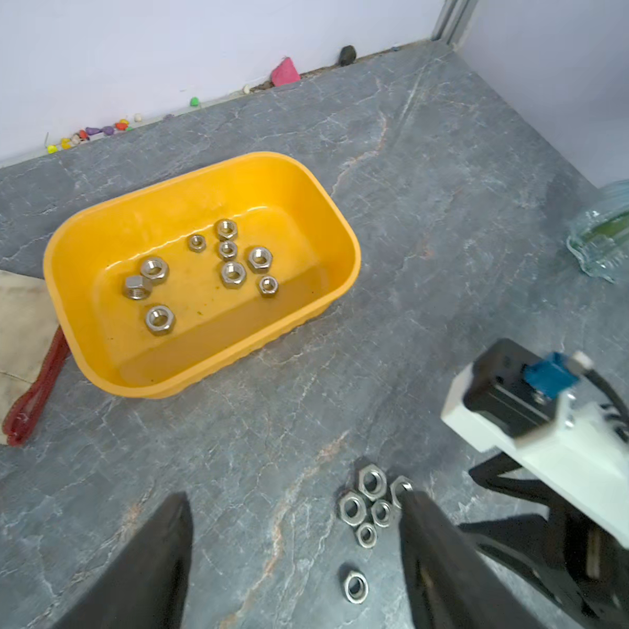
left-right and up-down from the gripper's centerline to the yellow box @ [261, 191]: 0.032m to the left / 0.023m up
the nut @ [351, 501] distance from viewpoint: 0.296m
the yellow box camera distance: 0.382m
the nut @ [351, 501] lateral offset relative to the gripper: 0.051m to the right
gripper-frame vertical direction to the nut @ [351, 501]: down
